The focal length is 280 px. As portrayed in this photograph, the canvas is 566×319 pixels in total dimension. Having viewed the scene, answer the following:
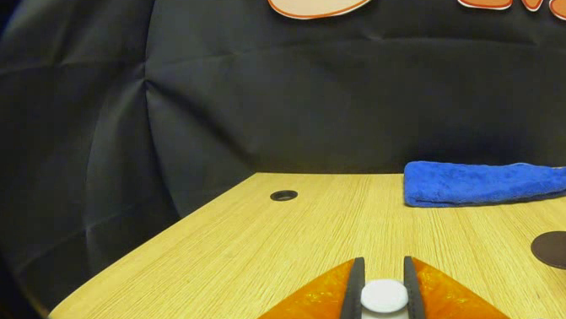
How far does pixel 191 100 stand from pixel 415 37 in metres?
0.553

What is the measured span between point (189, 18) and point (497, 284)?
2.744 feet

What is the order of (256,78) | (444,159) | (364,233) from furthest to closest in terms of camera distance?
(256,78) > (444,159) > (364,233)

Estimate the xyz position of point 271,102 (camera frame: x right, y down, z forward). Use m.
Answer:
(-0.032, -0.148, 0.624)

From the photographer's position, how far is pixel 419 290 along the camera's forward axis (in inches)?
3.68

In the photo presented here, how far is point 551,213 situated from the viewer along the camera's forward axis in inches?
10.28

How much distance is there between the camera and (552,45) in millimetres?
279

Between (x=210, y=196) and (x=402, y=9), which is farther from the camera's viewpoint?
(x=210, y=196)

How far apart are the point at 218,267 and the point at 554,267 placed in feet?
1.349

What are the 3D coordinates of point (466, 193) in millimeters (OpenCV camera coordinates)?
(305, 72, 376)

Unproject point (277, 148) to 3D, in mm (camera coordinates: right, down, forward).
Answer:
(-13, -31, 668)

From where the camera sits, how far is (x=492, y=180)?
0.381 m

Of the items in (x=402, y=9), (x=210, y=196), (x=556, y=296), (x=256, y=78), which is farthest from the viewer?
(x=210, y=196)

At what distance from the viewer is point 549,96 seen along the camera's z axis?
326 mm

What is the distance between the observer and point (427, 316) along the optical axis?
0.076 m

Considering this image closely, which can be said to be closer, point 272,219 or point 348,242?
point 348,242

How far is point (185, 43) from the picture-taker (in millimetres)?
613

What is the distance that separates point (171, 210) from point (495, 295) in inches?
31.49

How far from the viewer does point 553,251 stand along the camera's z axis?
184 mm

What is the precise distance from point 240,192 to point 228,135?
0.177 metres

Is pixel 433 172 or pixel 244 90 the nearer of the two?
pixel 433 172

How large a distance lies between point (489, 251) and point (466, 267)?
5.1 cm

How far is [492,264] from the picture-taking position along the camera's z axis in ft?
0.728
